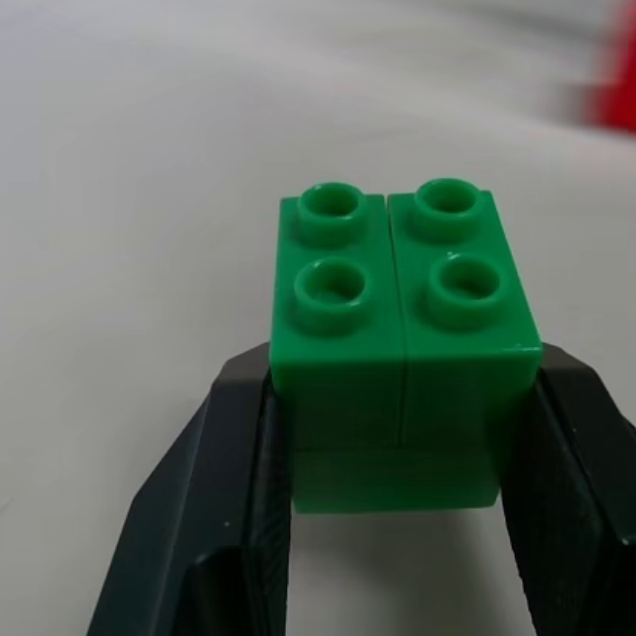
the green cube width - 0.033 meters.
the green cube overall length - 0.049 meters.
